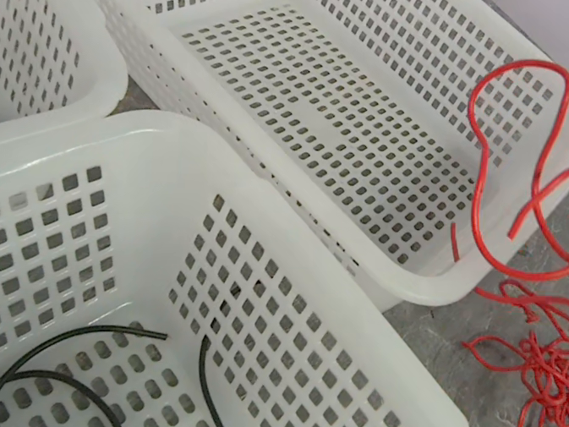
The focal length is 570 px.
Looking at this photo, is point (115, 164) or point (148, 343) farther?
point (148, 343)

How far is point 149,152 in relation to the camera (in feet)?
0.953

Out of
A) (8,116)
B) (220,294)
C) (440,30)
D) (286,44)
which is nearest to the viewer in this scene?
(220,294)

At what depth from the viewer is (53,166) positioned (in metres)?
0.269

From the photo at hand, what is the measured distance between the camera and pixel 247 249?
28.2 centimetres

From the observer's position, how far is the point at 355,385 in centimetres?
25.3

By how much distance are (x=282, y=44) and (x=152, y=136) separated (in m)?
0.248

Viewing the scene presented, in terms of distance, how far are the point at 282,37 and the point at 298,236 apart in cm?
28.9

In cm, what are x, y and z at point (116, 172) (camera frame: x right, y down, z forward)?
(-7.5, -2.0, 29.0)

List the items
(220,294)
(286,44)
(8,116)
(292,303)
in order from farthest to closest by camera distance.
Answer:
(286,44), (8,116), (220,294), (292,303)

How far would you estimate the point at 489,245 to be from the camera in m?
0.299

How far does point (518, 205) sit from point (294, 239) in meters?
0.159

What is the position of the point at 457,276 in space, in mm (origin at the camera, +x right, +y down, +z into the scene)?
(87, 29, 275)

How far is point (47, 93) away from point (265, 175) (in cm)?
13.5

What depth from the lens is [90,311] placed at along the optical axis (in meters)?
0.331

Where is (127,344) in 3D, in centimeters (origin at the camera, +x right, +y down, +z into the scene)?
(-7.8, 6.2, 33.3)

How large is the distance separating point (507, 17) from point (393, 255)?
0.475m

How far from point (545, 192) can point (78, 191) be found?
247 millimetres

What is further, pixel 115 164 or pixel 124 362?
pixel 124 362

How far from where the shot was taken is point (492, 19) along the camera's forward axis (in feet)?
1.405

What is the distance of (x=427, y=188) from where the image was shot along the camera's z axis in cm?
44.6

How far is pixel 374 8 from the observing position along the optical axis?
49.7 centimetres
